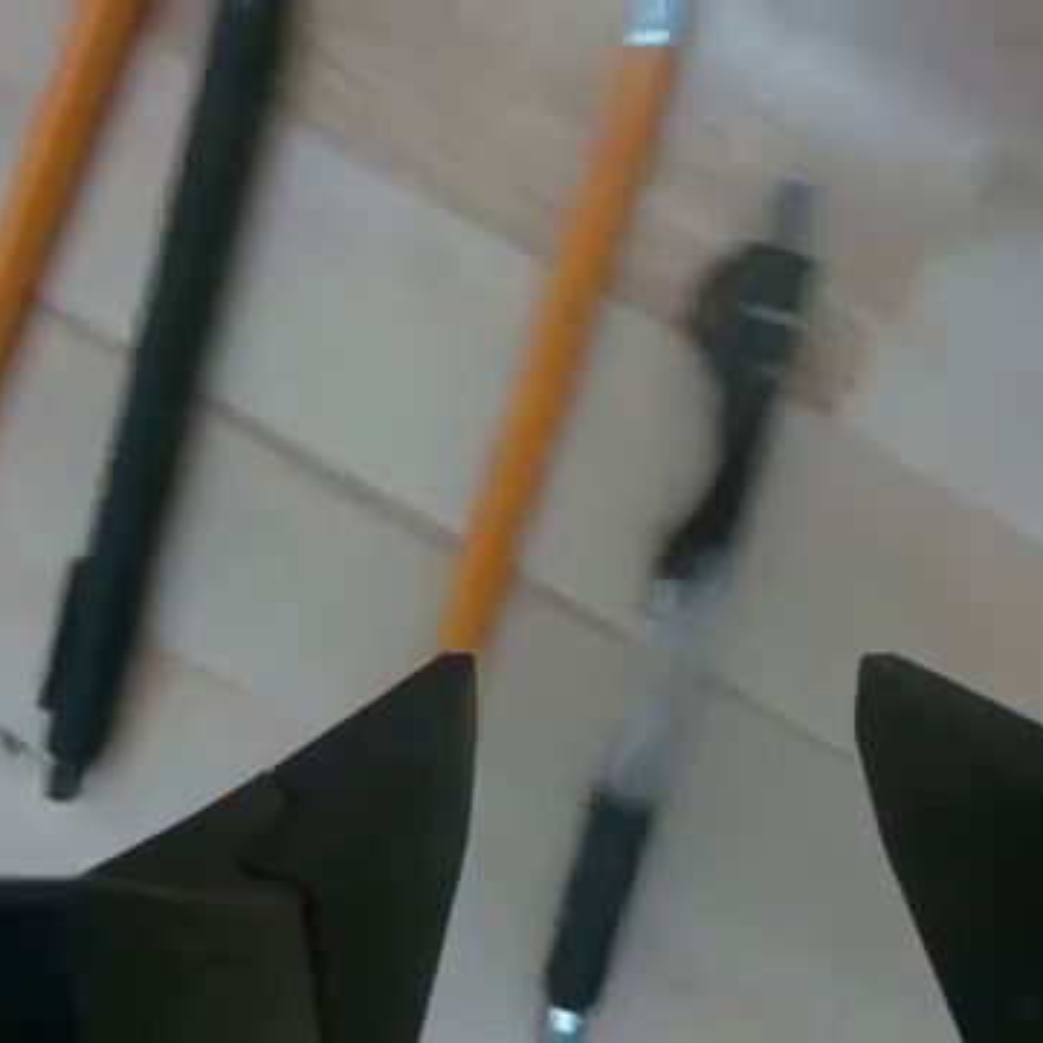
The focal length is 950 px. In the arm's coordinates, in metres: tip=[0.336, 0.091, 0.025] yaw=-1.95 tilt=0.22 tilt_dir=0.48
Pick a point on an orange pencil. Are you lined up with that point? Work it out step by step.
Orange pencil: at (27, 201)
Where the gripper would land: (694, 594)
Offset right in the picture ≈ -0.105 m
Offset up in the picture ≈ 0.059 m
Picture right, in the arm's axes = (cos(yaw), sin(yaw)) = (cos(-1.95), sin(-1.95)) = (-0.370, -0.929)
Picture up, in the arm's axes = (-sin(yaw), cos(yaw)) = (0.929, -0.370)
Move = offset right × picture right + offset up × picture up = -0.105 × (-0.370, -0.929) + 0.059 × (0.929, -0.370) = (0.094, 0.076) m
New position = tip + move = (0.336, 0.091) + (0.094, 0.076) = (0.430, 0.167) m
Distance to move = √(0.094² + 0.076²) = 0.121 m
Lined up (within 0.02 m)? 0.121 ≥ 0.02, so no
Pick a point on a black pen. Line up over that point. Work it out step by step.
Black pen: at (108, 577)
Where the gripper would land: (694, 594)
Offset right in the picture ≈ -0.095 m
Offset up in the picture ≈ 0.000 m
Picture right, in the arm's axes = (cos(yaw), sin(yaw)) = (cos(-1.95), sin(-1.95)) = (-0.370, -0.929)
Picture up, in the arm's axes = (-sin(yaw), cos(yaw)) = (0.929, -0.370)
Move = offset right × picture right + offset up × picture up = -0.095 × (-0.370, -0.929) + 0.000 × (0.929, -0.370) = (0.035, 0.088) m
New position = tip + move = (0.336, 0.091) + (0.035, 0.088) = (0.371, 0.179) m
Distance to move = √(0.035² + 0.088²) = 0.095 m
Already lined up (within 0.02 m)? 0.095 ≥ 0.02, so no
